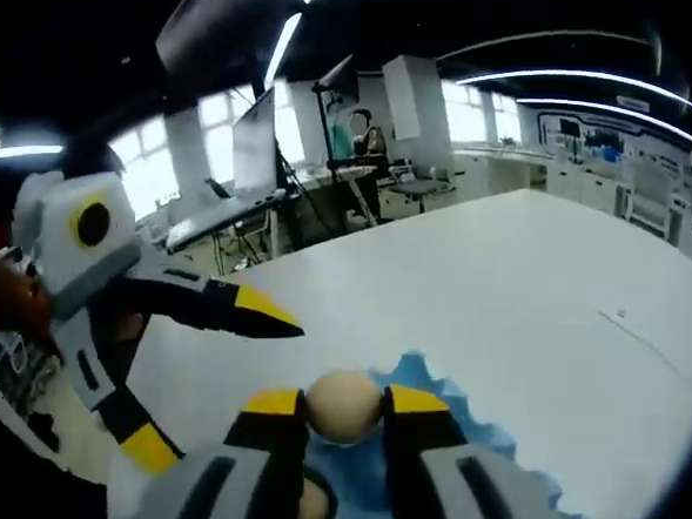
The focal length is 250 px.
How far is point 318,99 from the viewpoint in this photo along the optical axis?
1.44 metres

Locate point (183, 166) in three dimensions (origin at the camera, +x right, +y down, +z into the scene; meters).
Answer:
(-2.802, -1.673, 3.401)

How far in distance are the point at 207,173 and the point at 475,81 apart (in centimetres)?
604.4

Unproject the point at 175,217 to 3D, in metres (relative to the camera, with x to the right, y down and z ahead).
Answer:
(-3.002, -0.785, 3.575)

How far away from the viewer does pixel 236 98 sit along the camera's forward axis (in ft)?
11.04

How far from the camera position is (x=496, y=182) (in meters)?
2.47

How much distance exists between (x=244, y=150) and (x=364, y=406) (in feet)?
2.23

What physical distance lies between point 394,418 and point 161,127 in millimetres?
5013

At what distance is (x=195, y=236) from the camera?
39.6cm

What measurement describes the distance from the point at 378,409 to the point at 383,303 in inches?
7.41

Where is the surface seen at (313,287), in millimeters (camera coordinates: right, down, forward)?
(-47, 39, 351)

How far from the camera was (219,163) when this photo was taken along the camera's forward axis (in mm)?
3642

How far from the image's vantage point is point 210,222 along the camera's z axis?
45.6 centimetres

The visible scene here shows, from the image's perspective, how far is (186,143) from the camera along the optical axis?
330.6 centimetres

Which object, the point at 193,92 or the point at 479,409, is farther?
the point at 193,92

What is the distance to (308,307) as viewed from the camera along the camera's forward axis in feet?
1.01

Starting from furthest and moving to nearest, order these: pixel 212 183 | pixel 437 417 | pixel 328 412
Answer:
pixel 212 183, pixel 328 412, pixel 437 417

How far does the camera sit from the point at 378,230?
0.52 metres

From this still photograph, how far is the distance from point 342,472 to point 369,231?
45.9 centimetres

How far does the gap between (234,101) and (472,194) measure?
411.5 cm

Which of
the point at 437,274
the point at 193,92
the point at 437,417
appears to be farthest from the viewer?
the point at 193,92

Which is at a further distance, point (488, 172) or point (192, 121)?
point (192, 121)
